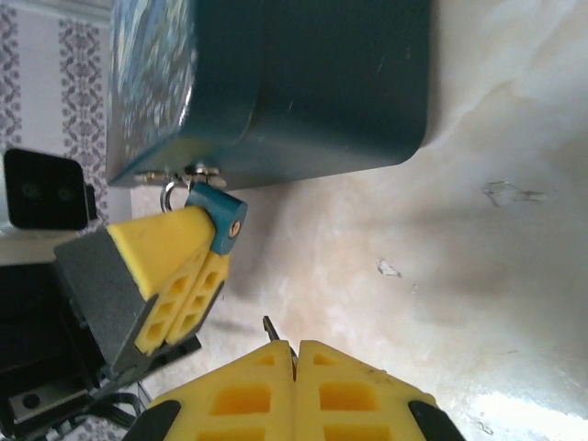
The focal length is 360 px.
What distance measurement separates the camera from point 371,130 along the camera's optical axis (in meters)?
0.10

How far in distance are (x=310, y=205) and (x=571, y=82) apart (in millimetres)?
114

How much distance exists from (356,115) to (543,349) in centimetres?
7.9

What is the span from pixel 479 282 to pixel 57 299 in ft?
0.56

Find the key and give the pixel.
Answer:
(268, 324)

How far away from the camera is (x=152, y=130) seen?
4.06 inches

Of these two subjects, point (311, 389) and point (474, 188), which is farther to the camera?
point (474, 188)

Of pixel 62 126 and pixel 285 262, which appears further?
pixel 62 126

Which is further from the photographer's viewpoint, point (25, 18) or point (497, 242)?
point (25, 18)

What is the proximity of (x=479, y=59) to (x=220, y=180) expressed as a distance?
113 mm

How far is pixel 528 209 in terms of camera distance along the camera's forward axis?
9.5 cm

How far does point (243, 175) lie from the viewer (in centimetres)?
16.5

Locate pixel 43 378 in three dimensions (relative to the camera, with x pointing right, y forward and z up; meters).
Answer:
(-0.104, 0.148, -0.064)

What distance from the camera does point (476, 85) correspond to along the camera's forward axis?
0.346 ft

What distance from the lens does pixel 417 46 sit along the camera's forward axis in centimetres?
11.1

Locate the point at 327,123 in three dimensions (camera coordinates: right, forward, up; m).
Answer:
(0.009, 0.095, 0.026)

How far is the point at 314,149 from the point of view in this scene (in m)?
0.11

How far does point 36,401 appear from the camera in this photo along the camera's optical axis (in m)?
0.14
